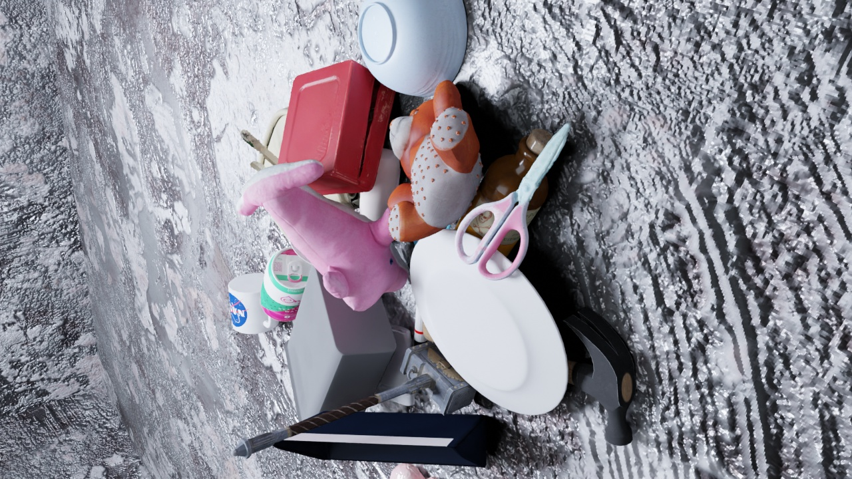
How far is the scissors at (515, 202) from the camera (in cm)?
58.9
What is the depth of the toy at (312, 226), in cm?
76.7
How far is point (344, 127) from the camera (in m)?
0.750
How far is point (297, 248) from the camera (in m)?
0.851
